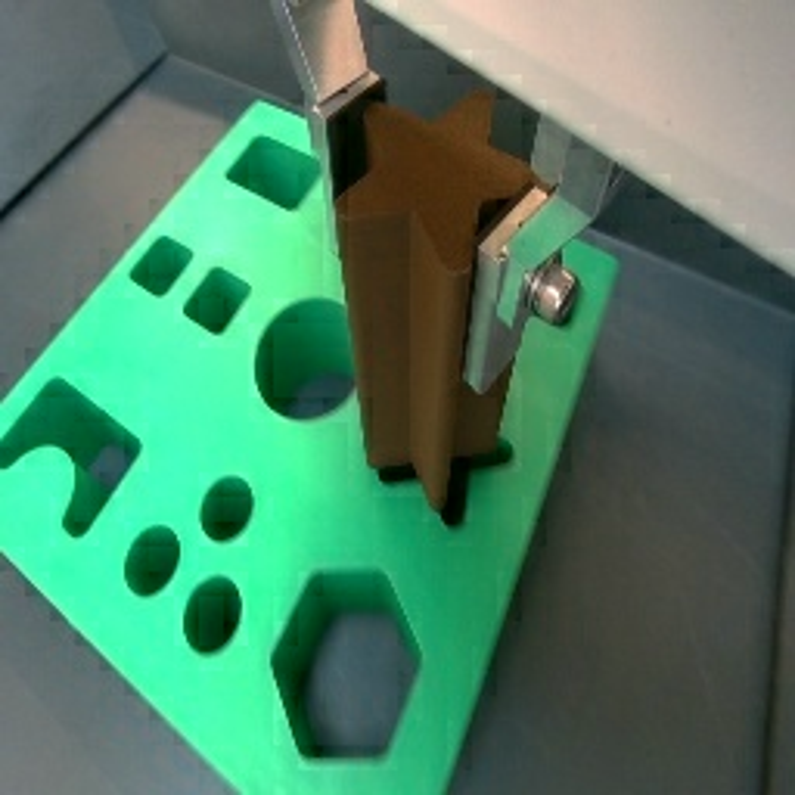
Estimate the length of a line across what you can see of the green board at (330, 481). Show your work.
Actual size ≈ 23.1 cm
Opposite edges: (44, 354), (521, 566)
Size in the image = sqrt((521 - 44)^2 + (566 - 354)^2) = 522 px
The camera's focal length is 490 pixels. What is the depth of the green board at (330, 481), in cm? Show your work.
Distance = focal length * actual size / size in the image = 490 * 23.1 / 522 = 21.7 cm
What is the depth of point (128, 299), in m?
0.245
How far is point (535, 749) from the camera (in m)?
0.201
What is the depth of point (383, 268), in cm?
12.7
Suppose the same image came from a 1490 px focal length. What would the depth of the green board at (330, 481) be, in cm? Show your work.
Distance = focal length * actual size / size in the image = 1490 * 23.1 / 522 = 65.9 cm
